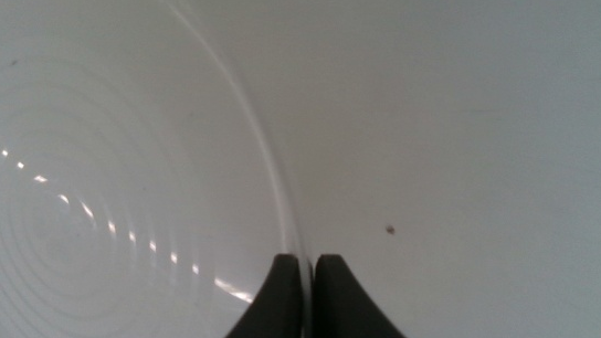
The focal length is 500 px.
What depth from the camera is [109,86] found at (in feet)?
0.539

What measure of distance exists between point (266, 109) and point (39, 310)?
117mm

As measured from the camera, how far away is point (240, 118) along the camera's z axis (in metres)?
0.204

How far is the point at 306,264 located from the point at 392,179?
0.161 ft

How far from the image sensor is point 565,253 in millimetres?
184

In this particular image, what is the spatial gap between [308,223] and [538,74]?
0.330ft

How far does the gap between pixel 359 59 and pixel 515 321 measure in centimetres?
11.3

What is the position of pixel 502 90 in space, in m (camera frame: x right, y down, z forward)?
(0.072, -0.029, 0.185)

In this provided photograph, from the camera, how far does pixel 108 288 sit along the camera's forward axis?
176mm

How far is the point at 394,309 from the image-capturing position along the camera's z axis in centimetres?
20.0

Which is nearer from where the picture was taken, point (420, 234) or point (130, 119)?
point (130, 119)

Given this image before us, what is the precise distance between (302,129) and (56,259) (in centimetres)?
10.4

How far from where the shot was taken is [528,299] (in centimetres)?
18.8

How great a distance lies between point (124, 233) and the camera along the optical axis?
0.172 meters

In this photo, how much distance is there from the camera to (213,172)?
174mm

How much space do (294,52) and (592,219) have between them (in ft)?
0.404

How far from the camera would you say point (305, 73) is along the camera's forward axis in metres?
0.199

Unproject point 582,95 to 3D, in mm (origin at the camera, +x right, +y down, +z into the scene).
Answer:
(97, -25, 178)

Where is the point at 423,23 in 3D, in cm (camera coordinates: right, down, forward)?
(4.6, -5.4, 18.9)

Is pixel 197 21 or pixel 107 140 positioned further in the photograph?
pixel 197 21
